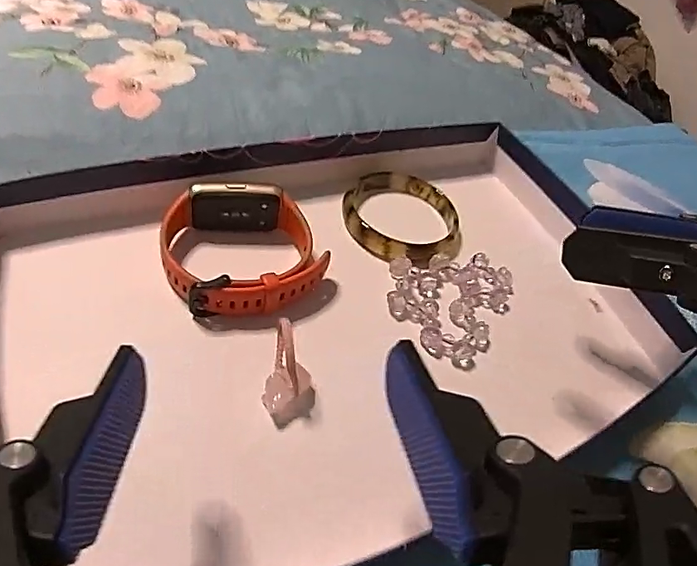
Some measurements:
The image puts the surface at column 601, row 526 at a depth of 3 inches.
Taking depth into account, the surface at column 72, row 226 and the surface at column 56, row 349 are 3 inches apart.
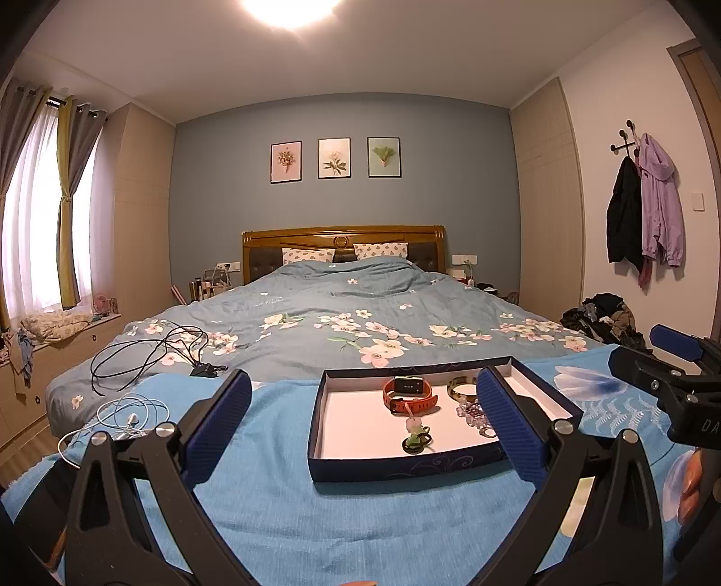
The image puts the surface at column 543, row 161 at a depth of 75 inches.
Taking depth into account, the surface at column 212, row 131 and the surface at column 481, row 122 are 110 inches apart.
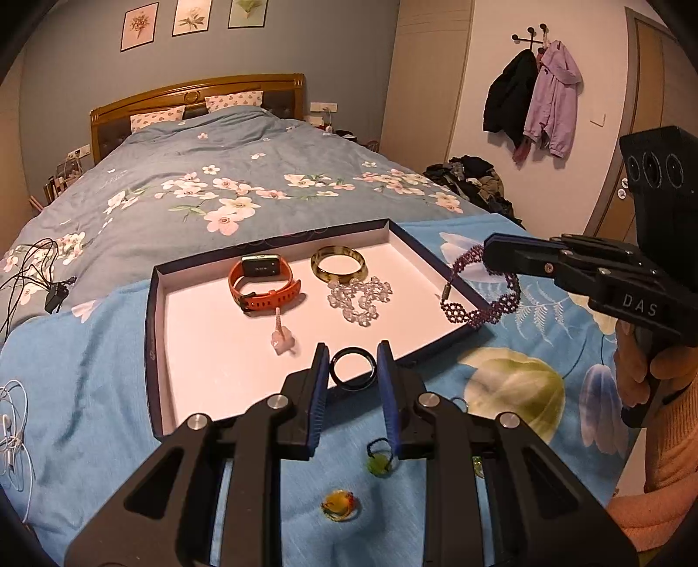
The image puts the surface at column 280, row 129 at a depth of 59 inches.
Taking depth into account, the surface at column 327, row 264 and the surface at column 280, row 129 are 62 inches apart.
